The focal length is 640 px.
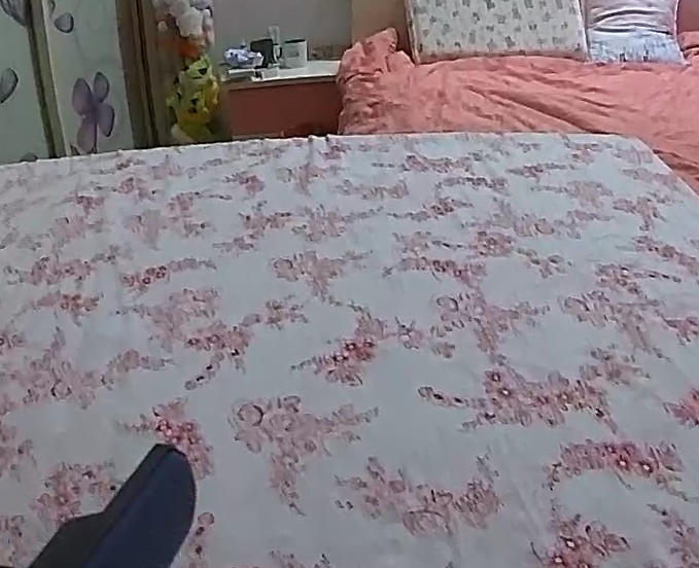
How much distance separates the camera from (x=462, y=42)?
2.108 metres

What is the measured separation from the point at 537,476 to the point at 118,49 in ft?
7.679

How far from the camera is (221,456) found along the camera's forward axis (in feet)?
0.936

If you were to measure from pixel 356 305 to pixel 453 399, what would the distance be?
0.336ft

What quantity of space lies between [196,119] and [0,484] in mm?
2272

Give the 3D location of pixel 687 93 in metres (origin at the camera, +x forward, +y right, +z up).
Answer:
(1.766, 1.067, 0.625)

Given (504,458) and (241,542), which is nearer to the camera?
(241,542)

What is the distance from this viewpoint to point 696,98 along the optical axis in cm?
171.7

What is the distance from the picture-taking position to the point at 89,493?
26.5cm

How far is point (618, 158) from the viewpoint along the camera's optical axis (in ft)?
1.931

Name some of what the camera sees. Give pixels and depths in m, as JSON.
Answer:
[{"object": "flower-patterned tablecloth", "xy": [256, 328], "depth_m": 0.373}]

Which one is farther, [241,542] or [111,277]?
[111,277]

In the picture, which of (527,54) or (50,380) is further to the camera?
(527,54)

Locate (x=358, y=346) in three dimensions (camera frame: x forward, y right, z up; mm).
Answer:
(353, 5, -35)

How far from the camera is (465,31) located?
210.8 cm

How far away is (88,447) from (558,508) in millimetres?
224

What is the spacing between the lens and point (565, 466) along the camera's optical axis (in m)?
0.262

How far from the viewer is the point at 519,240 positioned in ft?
1.463
